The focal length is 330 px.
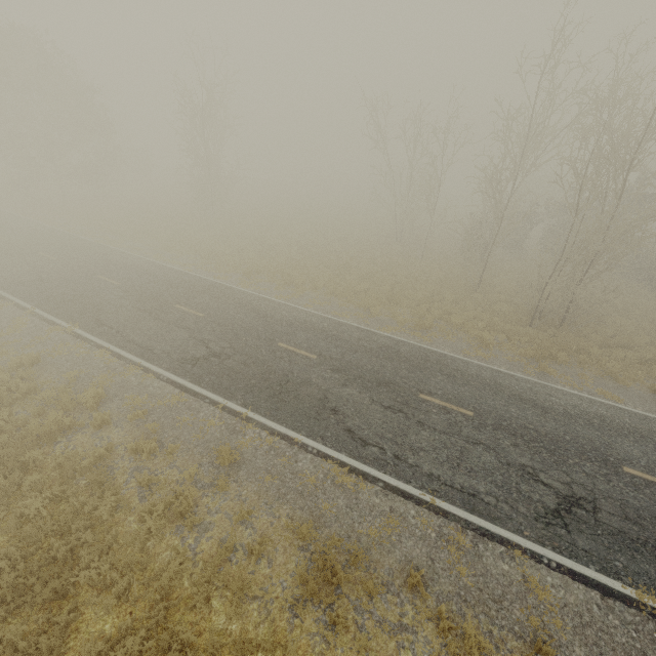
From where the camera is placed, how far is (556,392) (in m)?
12.4

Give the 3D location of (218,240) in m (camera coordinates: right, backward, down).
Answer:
(-8.76, -26.33, -7.03)

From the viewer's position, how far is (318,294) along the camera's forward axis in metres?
18.2

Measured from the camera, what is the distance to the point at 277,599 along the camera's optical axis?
20.6ft

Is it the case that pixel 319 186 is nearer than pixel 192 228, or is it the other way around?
pixel 192 228

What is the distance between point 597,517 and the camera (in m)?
8.02

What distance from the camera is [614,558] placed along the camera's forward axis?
7254 millimetres

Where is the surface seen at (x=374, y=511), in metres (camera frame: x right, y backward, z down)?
(1.12, -7.90, 4.43)

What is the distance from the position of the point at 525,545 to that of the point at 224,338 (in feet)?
37.6

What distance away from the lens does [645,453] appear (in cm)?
993

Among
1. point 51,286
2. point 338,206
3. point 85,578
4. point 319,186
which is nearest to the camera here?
point 85,578

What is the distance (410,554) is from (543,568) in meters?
2.88

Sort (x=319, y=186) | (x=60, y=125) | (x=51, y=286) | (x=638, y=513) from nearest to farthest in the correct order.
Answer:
(x=638, y=513) → (x=51, y=286) → (x=60, y=125) → (x=319, y=186)

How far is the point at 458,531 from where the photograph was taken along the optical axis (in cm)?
763

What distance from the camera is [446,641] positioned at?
19.4 feet

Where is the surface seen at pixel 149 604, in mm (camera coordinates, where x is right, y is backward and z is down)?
(-3361, -6164, 5191)

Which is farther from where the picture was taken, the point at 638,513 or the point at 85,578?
the point at 638,513

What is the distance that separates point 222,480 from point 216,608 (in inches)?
93.6

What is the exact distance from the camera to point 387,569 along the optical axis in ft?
22.5

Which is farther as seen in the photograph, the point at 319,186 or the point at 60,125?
the point at 319,186
